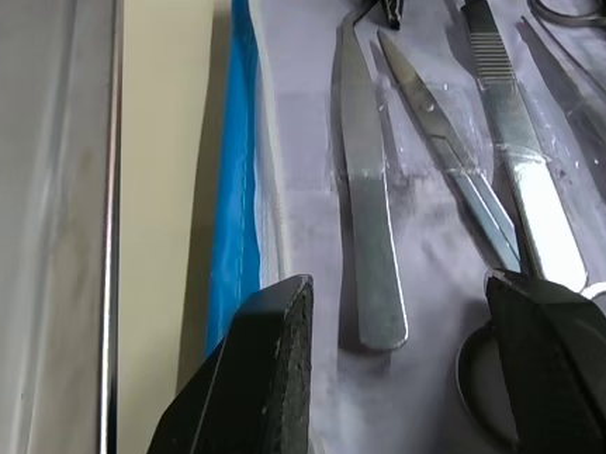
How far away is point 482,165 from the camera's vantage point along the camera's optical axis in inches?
4.96

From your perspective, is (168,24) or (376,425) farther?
(168,24)

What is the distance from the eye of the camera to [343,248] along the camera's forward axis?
0.384 feet

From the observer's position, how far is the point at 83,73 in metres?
0.173

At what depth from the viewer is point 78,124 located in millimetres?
159

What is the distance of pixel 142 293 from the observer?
12.6 cm

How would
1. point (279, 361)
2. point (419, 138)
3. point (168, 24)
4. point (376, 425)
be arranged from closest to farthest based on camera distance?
point (279, 361) < point (376, 425) < point (419, 138) < point (168, 24)

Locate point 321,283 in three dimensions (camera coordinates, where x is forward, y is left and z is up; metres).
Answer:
(0.113, -0.004, -0.011)

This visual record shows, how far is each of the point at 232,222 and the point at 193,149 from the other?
0.039m

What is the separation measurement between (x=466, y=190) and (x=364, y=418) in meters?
0.055

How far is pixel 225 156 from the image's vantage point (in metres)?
0.130

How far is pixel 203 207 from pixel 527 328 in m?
0.084

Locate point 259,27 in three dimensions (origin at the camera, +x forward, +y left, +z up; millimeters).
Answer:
(155, 12, 55)

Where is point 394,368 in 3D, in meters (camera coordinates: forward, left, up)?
(0.102, -0.017, -0.026)

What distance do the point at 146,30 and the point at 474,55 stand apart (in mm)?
108

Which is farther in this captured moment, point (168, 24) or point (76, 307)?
point (168, 24)

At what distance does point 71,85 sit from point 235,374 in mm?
133

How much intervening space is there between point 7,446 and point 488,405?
0.090 m

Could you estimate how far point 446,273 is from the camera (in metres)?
0.112

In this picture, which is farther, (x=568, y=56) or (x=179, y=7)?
(x=179, y=7)

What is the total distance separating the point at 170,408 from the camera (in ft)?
0.218

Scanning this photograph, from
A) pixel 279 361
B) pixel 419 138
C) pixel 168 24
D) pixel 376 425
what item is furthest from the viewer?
pixel 168 24

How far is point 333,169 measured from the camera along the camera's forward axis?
12.9 centimetres
